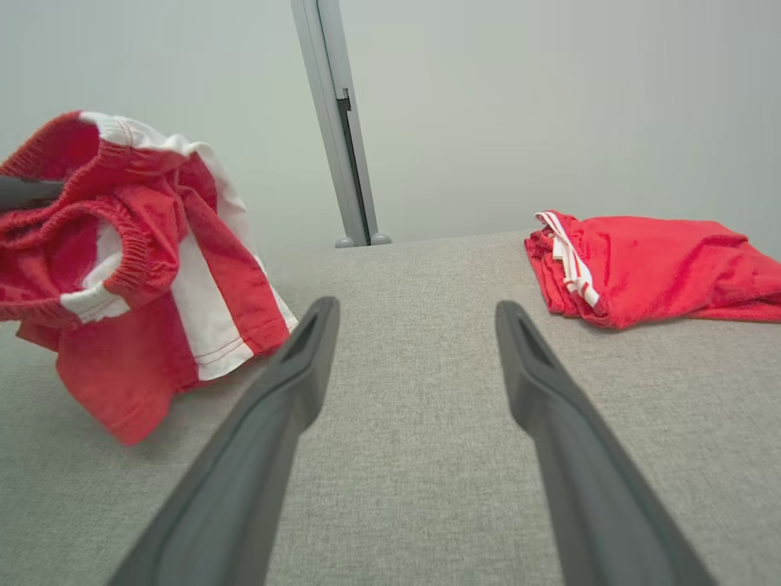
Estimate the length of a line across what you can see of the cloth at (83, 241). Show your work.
Actual size ≈ 16.0 cm
Opposite edges: (8, 159), (209, 380)
Size in pixels = √((209 − 8)² + (380 − 159)²) = 299 px
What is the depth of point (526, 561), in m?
0.178
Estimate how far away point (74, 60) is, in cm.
60.9
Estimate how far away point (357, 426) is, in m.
0.242
